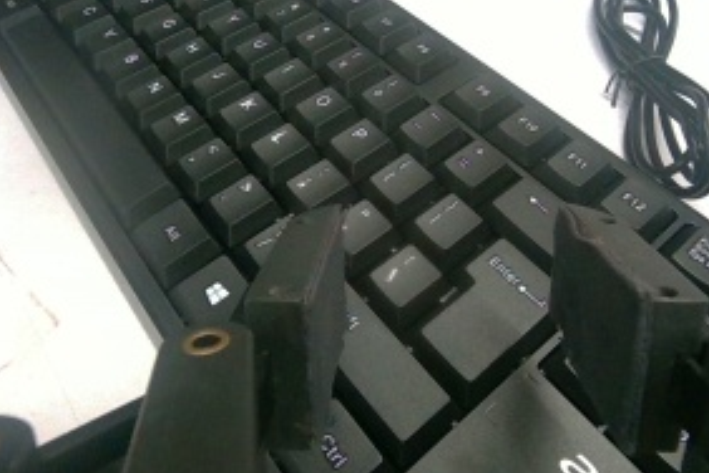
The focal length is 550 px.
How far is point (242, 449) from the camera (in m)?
0.054
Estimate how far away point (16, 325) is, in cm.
15.1
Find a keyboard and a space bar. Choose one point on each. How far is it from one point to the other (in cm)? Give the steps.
Keyboard: pixel (240, 96), depth: about 17.5 cm
Space bar: pixel (134, 184), depth: about 15.6 cm
Difference in the image plane: about 3.8 cm
Depth difference = 17.5 - 15.6 = 1.9 cm
Distance = sqrt(difference in the image plane^2 + depth difference^2) = sqrt(3.8^2 + 1.9^2) = 4.2 cm
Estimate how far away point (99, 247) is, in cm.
16.6
